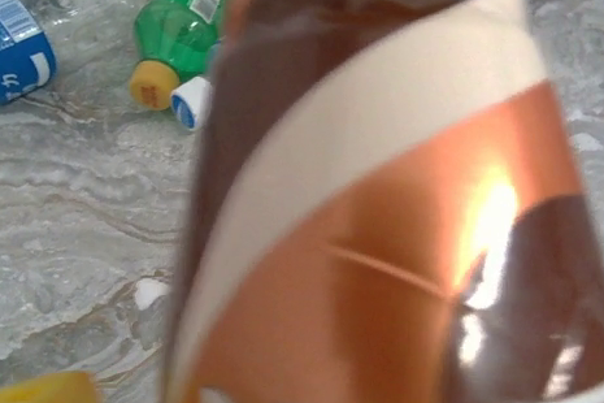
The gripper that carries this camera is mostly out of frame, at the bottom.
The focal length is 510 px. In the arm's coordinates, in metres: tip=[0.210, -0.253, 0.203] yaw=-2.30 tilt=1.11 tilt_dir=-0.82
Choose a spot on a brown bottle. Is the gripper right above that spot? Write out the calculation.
Brown bottle: pixel (398, 342)
Where the gripper would land: (317, 399)
Offset right in the image: about 0.002 m
Offset up in the image: about -0.006 m (as if seen from straight overhead; perspective puts the point's pixel above the landing spot)
Image right, in the arm's axes = (cos(yaw), sin(yaw)) = (cos(-2.30), sin(-2.30)) = (-0.666, -0.746)
Image up, in the arm's axes = (-sin(yaw), cos(yaw)) = (0.746, -0.666)
Move = offset right * image right + offset up * image up = 0.002 * (-0.666, -0.746) + (-0.006) * (0.746, -0.666) = (-0.006, 0.003) m
New position = tip + move = (0.210, -0.253) + (-0.006, 0.003) = (0.204, -0.250) m
Length of the move = sqrt((-0.006)^2 + 0.003^2) = 0.007 m
Lined up (within 0.02 m)? 0.007 < 0.02, so yes
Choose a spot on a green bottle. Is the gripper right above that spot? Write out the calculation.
Green bottle: pixel (178, 24)
Where the gripper would land: (317, 399)
Offset right in the image: about -0.075 m
Offset up in the image: about 0.283 m
Image right, in the arm's axes = (cos(yaw), sin(yaw)) = (cos(-2.30), sin(-2.30)) = (-0.666, -0.746)
Image up, in the arm's axes = (-sin(yaw), cos(yaw)) = (0.746, -0.666)
Move = offset right * image right + offset up * image up = -0.075 * (-0.666, -0.746) + 0.283 * (0.746, -0.666) = (0.261, -0.133) m
New position = tip + move = (0.210, -0.253) + (0.261, -0.133) = (0.471, -0.386) m
Length of the move = sqrt(0.261^2 + (-0.133)^2) = 0.293 m
Lined up (within 0.02 m)? 0.293 >= 0.02, so no
